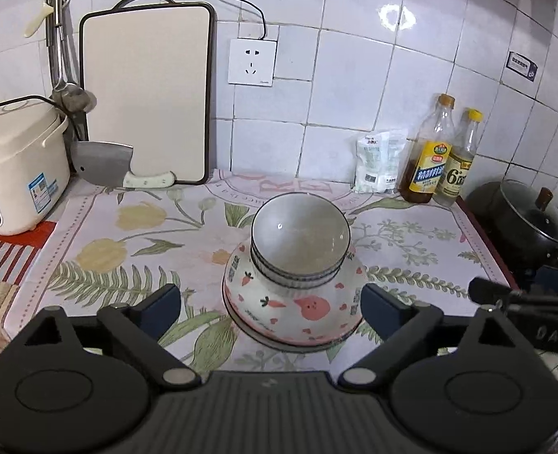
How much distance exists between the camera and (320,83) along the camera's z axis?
55.9 cm

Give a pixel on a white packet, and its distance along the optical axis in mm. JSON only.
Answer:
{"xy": [378, 162], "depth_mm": 634}

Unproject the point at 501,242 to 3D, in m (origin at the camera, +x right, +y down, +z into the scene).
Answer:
(0.528, 0.041, 0.589)

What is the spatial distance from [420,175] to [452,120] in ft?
0.482

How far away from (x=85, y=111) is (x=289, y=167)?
470 mm

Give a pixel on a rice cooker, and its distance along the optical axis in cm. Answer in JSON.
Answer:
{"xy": [5, 167], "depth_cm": 35.0}

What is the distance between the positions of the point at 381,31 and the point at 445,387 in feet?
2.020

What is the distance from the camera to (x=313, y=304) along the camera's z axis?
16.44 inches

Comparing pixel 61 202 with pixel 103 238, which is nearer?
pixel 103 238

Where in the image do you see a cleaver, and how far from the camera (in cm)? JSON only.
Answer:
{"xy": [107, 162], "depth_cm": 57.3}

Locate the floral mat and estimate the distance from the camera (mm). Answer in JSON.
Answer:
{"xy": [119, 245], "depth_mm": 481}

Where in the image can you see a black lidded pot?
(526, 216)

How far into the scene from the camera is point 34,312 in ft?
1.144

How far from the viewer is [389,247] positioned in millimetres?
559

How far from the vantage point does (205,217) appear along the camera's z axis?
56.1cm

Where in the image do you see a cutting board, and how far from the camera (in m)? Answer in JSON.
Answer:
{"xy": [144, 97], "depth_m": 0.518}

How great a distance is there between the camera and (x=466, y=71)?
52.6 cm

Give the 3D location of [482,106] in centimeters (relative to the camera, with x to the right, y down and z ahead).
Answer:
(49.2, -28.1, 57.9)

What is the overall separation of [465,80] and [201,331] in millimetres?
717

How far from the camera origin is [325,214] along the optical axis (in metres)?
0.400

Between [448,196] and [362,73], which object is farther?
[448,196]

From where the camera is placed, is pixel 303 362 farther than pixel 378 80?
No

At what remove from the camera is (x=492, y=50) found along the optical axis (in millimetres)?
483
